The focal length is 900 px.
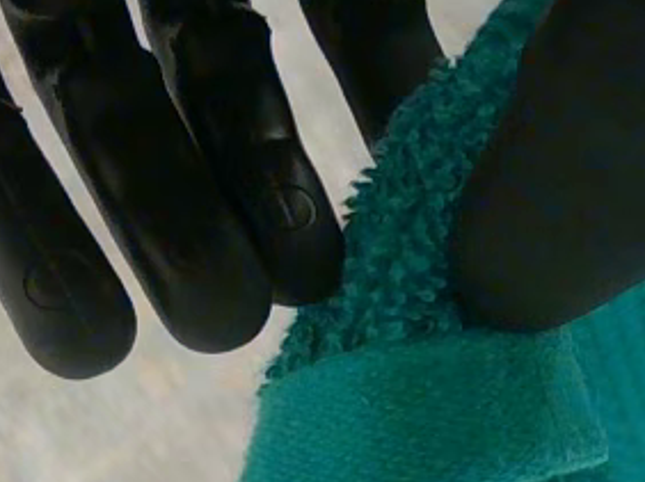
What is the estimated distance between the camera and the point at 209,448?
728 millimetres

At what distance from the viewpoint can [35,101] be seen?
2.218ft

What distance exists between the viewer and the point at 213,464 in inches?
28.75

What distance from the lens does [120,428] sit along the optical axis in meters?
0.710

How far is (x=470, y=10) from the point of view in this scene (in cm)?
74.8

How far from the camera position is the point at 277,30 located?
0.713 meters

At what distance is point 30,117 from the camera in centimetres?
67.8
